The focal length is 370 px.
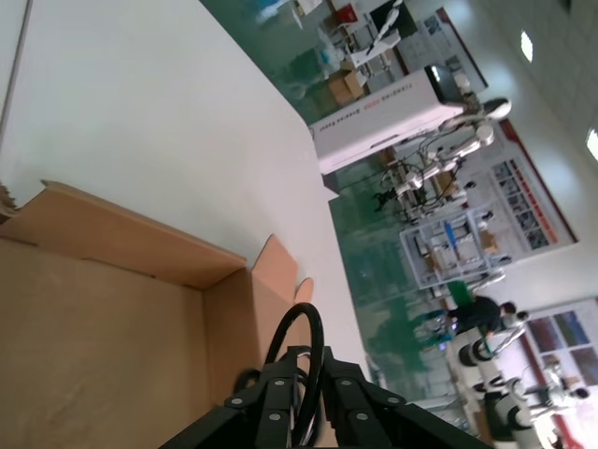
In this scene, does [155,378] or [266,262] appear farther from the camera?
[266,262]

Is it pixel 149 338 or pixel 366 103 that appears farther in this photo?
pixel 366 103

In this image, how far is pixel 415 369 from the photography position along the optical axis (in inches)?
144.65

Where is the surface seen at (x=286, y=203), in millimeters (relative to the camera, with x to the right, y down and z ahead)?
(-23, -36, 586)

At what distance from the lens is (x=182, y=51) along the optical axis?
468 millimetres

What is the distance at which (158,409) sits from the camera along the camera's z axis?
0.25 m

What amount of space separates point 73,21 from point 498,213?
6.14 meters

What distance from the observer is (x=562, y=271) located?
5043mm

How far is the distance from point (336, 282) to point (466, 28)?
721.9cm

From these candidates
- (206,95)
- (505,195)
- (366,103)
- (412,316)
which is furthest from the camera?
(505,195)

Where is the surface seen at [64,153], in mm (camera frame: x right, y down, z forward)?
(-171, -52, 262)

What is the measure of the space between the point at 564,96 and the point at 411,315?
3.86m

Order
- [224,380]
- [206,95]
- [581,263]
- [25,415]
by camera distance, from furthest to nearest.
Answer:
[581,263]
[206,95]
[224,380]
[25,415]

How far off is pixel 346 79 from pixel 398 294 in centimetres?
286.2

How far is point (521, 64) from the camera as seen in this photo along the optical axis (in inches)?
228.31

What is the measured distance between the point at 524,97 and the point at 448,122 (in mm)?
4603

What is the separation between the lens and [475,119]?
86.75 inches

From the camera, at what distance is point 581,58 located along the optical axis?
4508 millimetres

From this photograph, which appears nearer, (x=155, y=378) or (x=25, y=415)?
(x=25, y=415)

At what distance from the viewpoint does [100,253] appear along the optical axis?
239mm

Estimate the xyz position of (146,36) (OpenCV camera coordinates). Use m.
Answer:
(-0.174, -0.213, 0.408)

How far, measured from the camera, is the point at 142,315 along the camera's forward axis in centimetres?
26.5

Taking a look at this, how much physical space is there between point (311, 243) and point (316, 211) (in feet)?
0.31
